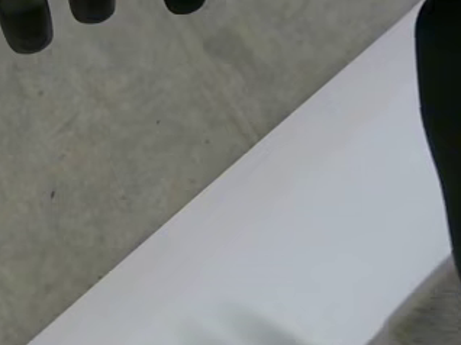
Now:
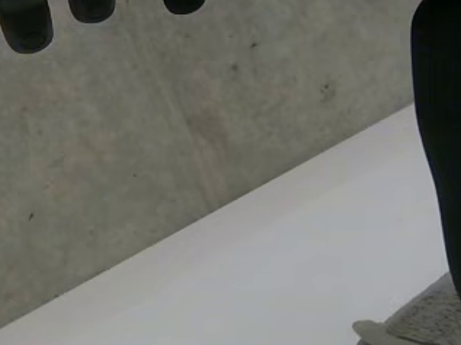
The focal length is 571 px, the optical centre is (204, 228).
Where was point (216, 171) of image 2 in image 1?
[249, 98]
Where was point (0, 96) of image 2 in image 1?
out of view
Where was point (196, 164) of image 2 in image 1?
[225, 94]
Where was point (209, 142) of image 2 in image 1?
[234, 66]
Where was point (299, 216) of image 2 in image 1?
[377, 127]
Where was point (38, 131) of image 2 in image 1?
[38, 91]
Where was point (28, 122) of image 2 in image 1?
[24, 83]
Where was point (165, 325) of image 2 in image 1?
[263, 291]
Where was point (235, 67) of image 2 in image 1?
out of view
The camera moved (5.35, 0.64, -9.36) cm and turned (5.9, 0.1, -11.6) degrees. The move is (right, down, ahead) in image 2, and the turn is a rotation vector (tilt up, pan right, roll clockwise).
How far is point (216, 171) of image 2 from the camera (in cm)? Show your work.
In image 1: (249, 98)
Lens distortion: small
With the camera's turn undone = (249, 98) rotated by (-5.9, -0.1, 11.6) degrees = (266, 170)
Shift in x = 266 - 216 = 50 px
Pixels from centre = 266 - 204 = 62 px
Depth = (focal length * move right - pixels from centre * move ahead) / shift = (571 * 5.35 - 62 * (-9.36)) / 50 = (3054.85 - (-580.32)) / 50 = 3635.17 / 50 = 72.7 cm
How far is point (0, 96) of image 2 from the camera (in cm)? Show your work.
In image 1: out of view, so can't triangulate
Depth by eye ~ 63.4 cm
